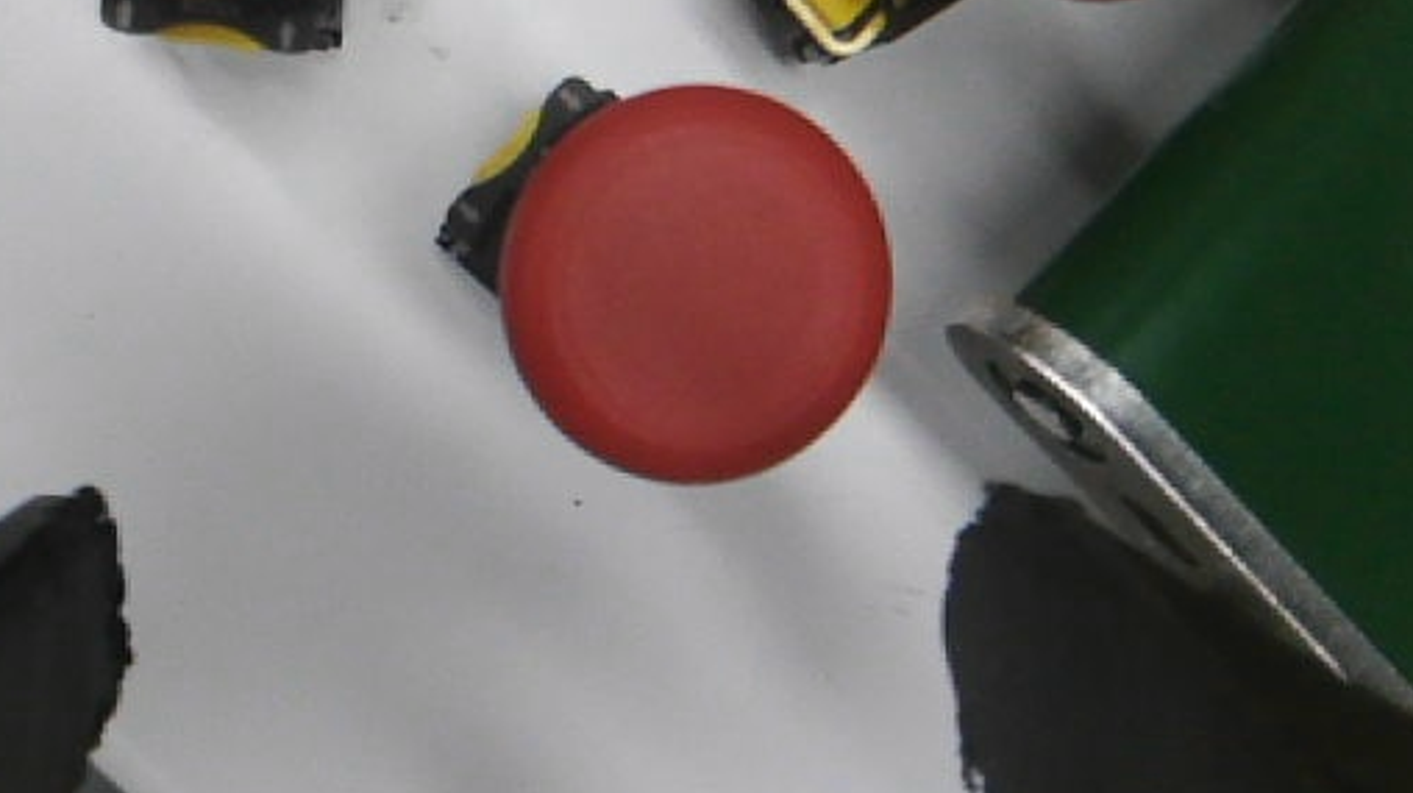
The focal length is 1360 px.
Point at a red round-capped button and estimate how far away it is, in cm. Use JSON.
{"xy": [696, 262], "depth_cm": 12.8}
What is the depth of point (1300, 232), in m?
0.141
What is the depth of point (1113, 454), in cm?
14.4
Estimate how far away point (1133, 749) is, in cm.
8.8
